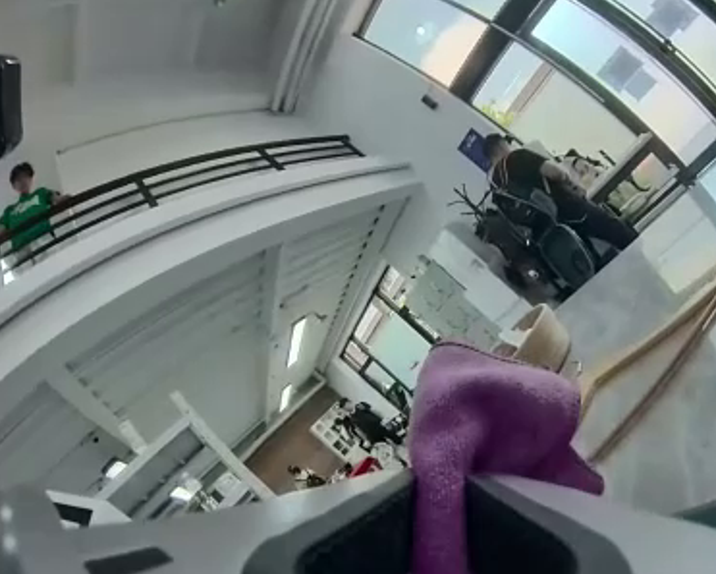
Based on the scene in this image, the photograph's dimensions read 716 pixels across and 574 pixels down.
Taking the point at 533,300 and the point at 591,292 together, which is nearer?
the point at 591,292

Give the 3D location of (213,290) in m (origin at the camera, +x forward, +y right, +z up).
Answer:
(2.673, -1.313, -0.012)

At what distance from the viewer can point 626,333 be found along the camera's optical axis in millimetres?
313

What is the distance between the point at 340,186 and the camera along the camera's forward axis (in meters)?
2.932

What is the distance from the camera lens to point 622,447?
0.183 metres

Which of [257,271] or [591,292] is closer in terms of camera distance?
[591,292]

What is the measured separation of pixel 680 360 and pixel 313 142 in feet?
13.754

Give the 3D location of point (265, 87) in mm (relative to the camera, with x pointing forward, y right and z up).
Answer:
(4022, -1451, 2854)

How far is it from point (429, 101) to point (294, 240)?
7.287 feet

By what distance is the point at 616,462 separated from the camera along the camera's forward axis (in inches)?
6.95

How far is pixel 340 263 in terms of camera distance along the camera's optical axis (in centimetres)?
438.5

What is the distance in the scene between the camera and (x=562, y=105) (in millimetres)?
2435

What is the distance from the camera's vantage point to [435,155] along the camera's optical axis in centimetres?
339.4

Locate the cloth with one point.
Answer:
[468, 453]

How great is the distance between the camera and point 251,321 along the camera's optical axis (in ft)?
11.602

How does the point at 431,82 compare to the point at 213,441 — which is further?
the point at 431,82

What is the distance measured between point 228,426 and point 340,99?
5.360 m

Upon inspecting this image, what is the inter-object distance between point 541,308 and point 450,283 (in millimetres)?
2995
